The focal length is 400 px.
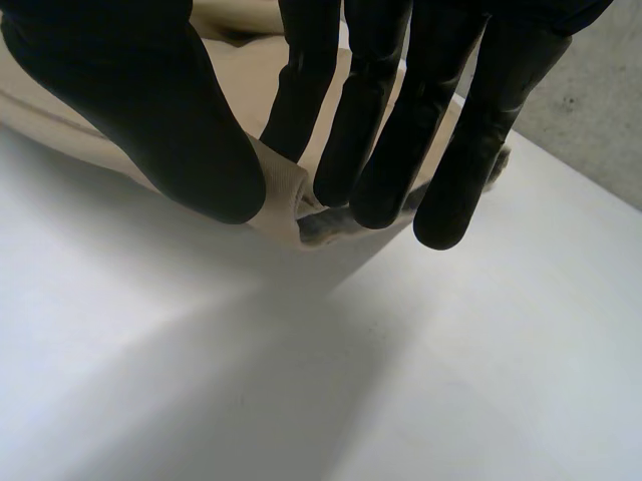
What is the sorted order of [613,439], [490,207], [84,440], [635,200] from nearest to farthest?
[84,440], [613,439], [490,207], [635,200]

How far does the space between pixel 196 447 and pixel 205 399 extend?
18mm

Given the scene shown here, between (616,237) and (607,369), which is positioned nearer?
(607,369)

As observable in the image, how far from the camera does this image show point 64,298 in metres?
0.168

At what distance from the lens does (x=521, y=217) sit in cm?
38.8

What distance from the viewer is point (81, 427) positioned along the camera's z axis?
0.444 feet

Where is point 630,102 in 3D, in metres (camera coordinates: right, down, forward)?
(0.434, -0.187, 0.543)

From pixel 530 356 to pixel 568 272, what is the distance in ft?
0.447

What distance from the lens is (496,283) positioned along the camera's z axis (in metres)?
0.283

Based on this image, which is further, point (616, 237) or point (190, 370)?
point (616, 237)

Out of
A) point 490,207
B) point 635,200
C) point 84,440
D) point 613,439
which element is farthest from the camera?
point 635,200

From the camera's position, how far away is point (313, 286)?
0.721 feet

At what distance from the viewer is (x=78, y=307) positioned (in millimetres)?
167

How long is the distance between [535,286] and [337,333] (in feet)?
0.602

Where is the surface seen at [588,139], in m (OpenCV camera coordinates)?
(0.406, -0.146, 0.586)

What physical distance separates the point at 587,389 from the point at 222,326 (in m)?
0.218

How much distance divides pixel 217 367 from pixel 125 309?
49 mm

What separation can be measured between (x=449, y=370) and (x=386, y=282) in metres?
0.062

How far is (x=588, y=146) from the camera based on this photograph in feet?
1.932

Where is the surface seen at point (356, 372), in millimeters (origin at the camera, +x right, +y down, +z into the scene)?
(19, 64, 187)

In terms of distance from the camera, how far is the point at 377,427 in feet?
0.556

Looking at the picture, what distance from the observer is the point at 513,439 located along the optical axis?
7.45 inches
